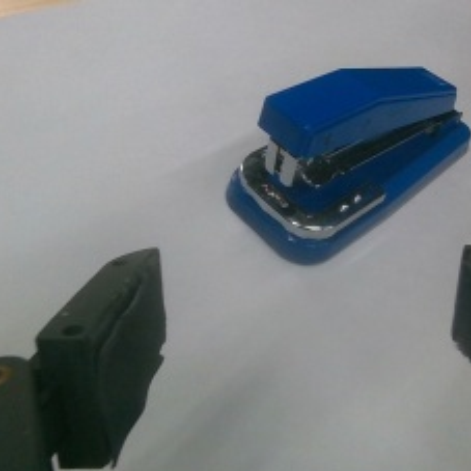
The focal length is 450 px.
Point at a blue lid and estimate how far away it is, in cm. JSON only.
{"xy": [335, 111], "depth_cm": 16.1}
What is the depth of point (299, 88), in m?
0.165
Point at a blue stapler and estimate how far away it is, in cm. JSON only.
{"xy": [368, 131], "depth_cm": 18.1}
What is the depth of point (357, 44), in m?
0.306
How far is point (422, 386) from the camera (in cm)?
15.9
